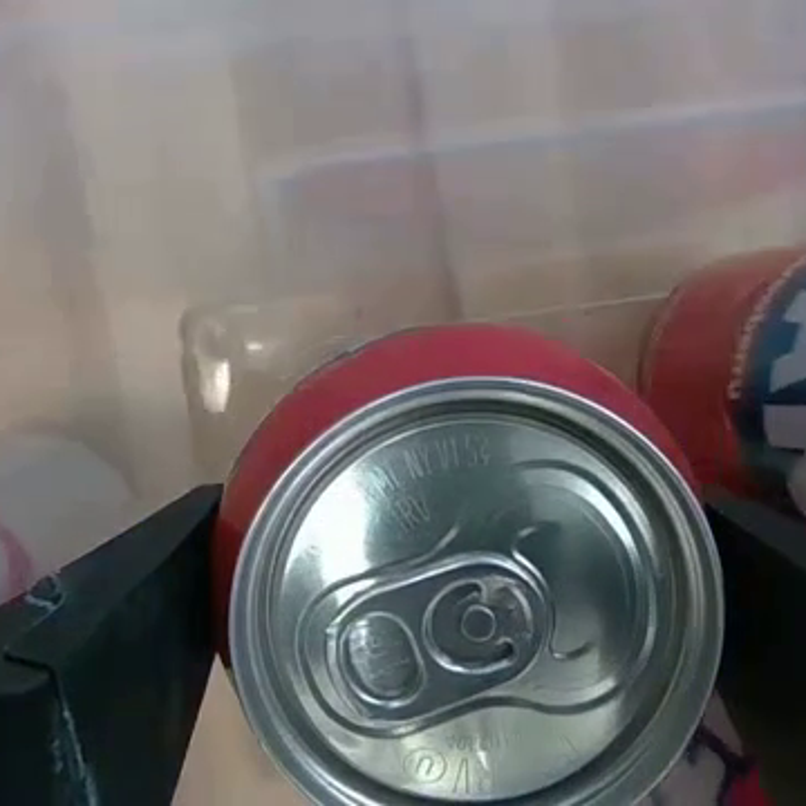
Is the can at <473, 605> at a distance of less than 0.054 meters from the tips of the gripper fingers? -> yes
